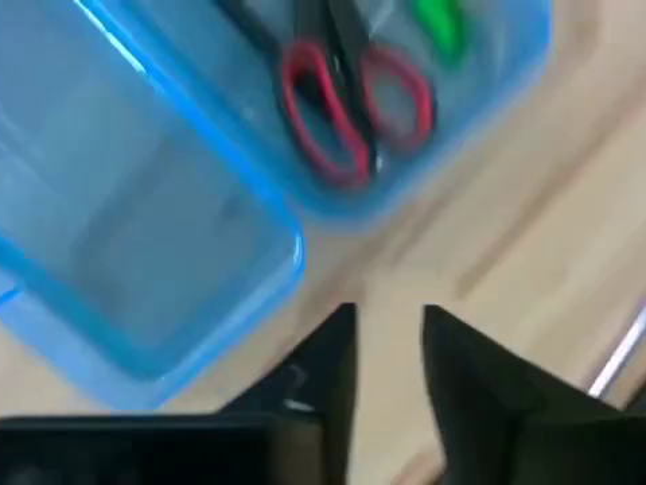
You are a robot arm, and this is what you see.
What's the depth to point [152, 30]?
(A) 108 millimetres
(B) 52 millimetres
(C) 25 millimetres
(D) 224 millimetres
D

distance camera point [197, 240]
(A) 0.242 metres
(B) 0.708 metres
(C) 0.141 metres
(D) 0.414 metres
A

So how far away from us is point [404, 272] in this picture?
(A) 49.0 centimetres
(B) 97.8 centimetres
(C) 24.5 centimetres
C

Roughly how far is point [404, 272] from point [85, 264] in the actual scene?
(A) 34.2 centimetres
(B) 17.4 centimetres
B

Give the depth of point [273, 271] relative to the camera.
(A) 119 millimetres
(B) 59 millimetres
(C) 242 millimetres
C

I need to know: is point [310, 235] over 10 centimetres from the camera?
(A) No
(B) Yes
B

